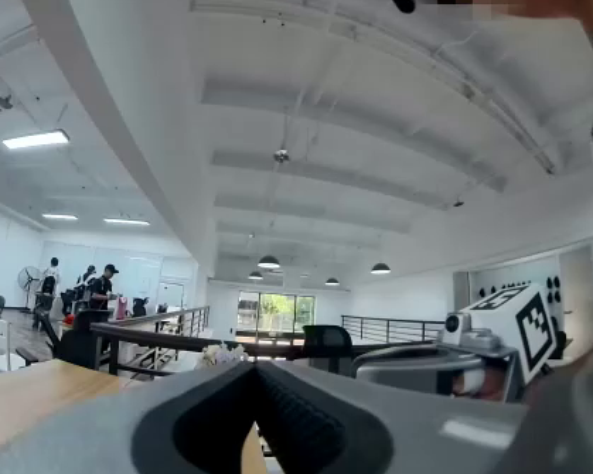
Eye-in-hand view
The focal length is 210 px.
**Question:** I need to know: is point (428, 186) nearer the camera than point (228, 136) is? (yes/no)
**Answer:** No.

**Question:** Measured from the camera, is point (101, 340) farther than point (263, 75)? (yes/no)
**Answer:** No.

**Question:** Distance of point (263, 75) relative to point (225, 122) (meters)? Roughly is fine.
**Answer:** 1.0

**Question:** Camera-to-point (225, 122) range (meters)? Roughly is fine.
**Answer:** 2.9

**Question:** Who's farther from the camera here, point (329, 311) or point (221, 95)?
**Answer:** point (329, 311)

